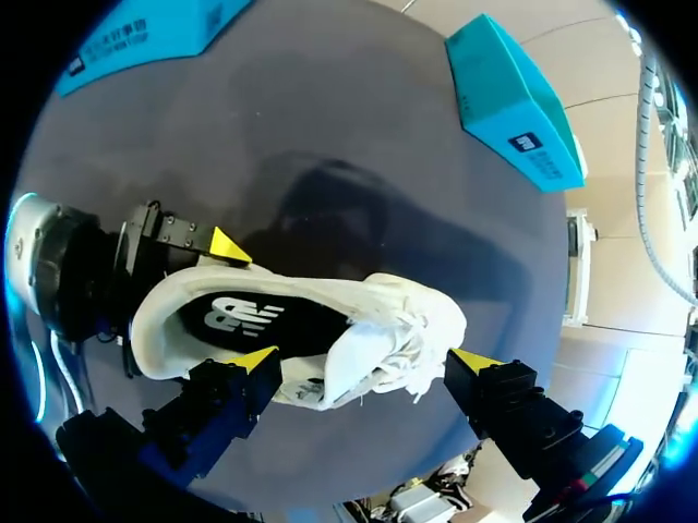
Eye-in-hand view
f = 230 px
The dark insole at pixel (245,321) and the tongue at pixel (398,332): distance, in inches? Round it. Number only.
4
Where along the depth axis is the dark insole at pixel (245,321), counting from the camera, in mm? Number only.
153
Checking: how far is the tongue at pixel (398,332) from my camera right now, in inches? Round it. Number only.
6
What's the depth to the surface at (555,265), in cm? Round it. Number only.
51
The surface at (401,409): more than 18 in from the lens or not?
No
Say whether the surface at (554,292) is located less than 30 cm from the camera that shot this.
No
